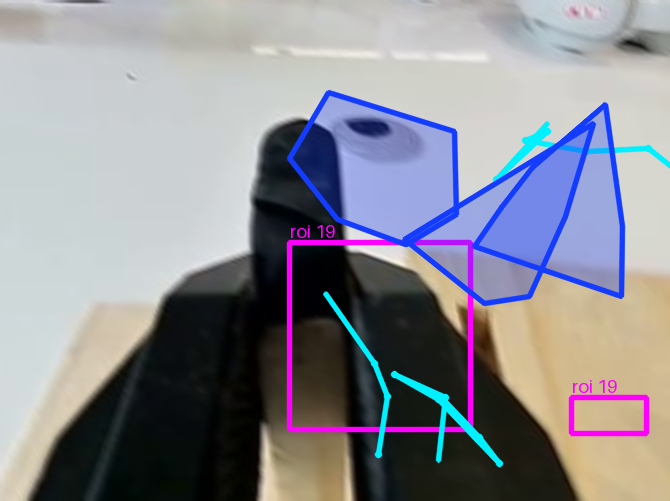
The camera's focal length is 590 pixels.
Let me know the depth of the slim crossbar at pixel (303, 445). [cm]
About 9.0 centimeters from the camera.
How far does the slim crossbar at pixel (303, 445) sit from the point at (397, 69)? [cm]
Somewhere around 37.4 centimeters.
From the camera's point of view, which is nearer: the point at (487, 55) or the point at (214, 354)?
The point at (214, 354) is closer to the camera.
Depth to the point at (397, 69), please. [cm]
It's roughly 42.5 centimeters from the lens.
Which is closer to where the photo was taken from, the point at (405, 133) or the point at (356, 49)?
Closer: the point at (405, 133)
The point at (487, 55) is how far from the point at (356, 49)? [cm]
Close to 10.6 centimeters.
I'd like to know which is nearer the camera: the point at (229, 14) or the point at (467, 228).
It's the point at (467, 228).
